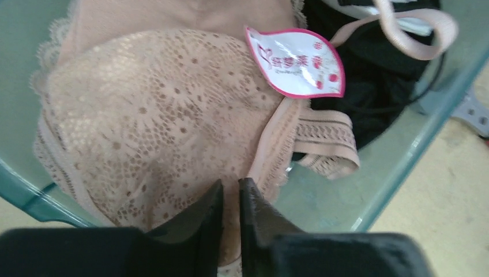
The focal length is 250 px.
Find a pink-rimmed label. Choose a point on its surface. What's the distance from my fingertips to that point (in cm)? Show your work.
Where the fingertips would meet: at (235, 183), depth ≈ 14.8 cm
Pink-rimmed label: at (297, 60), depth ≈ 14.2 cm
Forward = object depth − fingertip depth = 14.2 − 14.8 = -0.6 cm
Right of the fingertips ≈ 3.6 cm
Down from the fingertips ≈ -7.1 cm
Total distance = √(forward² + right² + down²) = √((-0.6)² + 3.6² + (-7.1)²) = 8.0 cm
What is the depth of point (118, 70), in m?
0.12
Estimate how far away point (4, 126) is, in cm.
18.4
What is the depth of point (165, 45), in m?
0.13
